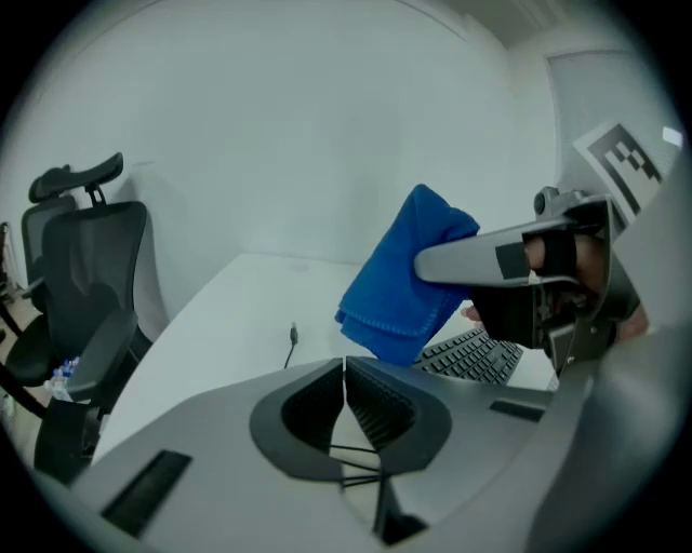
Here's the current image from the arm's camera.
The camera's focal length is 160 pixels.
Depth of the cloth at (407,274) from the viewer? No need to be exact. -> 12 centimeters
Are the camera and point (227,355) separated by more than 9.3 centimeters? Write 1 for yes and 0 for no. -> 1
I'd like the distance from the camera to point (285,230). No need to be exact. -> 50 centimeters
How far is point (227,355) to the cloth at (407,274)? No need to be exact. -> 22 centimeters
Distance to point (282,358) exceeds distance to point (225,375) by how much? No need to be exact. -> 5 centimeters
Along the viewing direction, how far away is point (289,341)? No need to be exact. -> 21 centimeters
